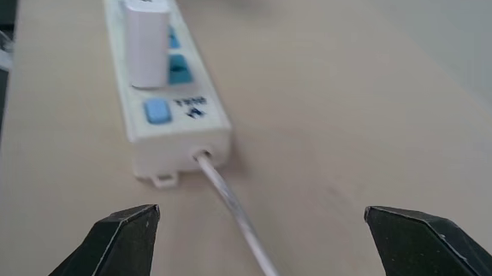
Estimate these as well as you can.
With col = int(2 * x / width), which index would the blue switch @ x=157, y=108 get, column 1 or column 0?
column 0
Which side of centre, right or left, is the only one the blue switch @ x=157, y=108 is present in?
left
